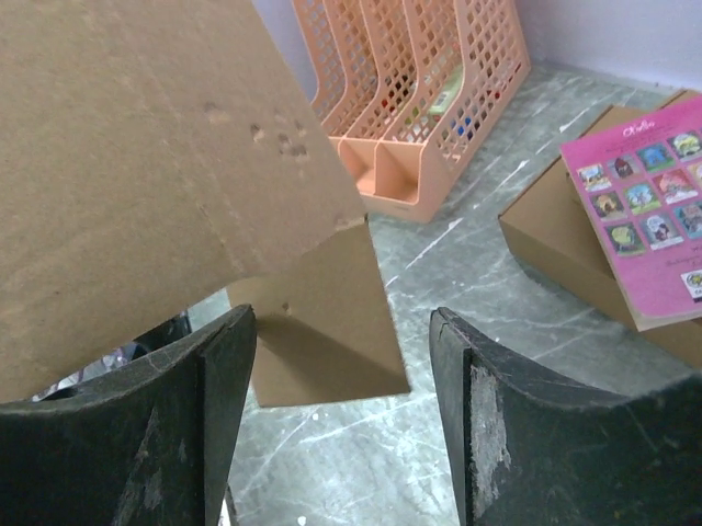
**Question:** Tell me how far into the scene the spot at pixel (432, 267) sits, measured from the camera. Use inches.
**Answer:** Looks like 21.4 in.

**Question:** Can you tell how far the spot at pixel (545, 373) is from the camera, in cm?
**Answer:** Its depth is about 8.6 cm.

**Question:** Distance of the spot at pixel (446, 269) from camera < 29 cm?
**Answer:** No

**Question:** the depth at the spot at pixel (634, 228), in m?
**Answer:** Roughly 0.333 m from the viewpoint.

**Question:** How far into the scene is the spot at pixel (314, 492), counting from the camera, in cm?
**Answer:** 45.0 cm, roughly.

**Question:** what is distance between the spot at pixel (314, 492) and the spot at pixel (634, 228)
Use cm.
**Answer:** Looks like 39.3 cm.

